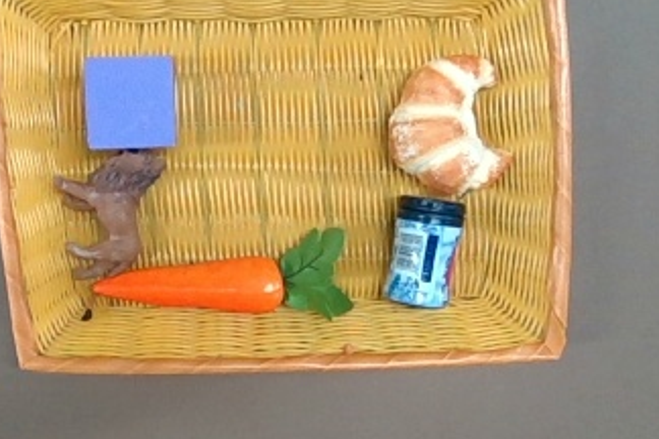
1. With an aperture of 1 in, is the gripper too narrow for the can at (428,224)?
Yes
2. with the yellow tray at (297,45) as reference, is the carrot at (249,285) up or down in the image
Down
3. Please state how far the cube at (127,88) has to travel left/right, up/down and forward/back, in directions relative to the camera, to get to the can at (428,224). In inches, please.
Right: 8.4 in, down: 3.6 in and forward: 1.3 in
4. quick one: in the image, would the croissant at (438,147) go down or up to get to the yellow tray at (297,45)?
Up
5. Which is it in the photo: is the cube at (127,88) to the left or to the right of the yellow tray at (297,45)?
Left
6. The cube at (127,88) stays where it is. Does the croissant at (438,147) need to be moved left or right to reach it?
Left
